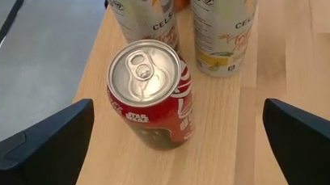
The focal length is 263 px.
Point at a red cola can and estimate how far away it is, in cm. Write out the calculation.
Location: (153, 98)
Opposite edges: (108, 95), (191, 93)
Span in the image = √((191 − 108)² + (95 − 93)²) = 83 px
Physical span ≈ 6.0 cm
Distance = focal length × physical span ÷ span in the image = 263 × 6.0 ÷ 83 = 19.0 cm
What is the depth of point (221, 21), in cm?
21.2
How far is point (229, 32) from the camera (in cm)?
22.6
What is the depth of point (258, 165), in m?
0.385
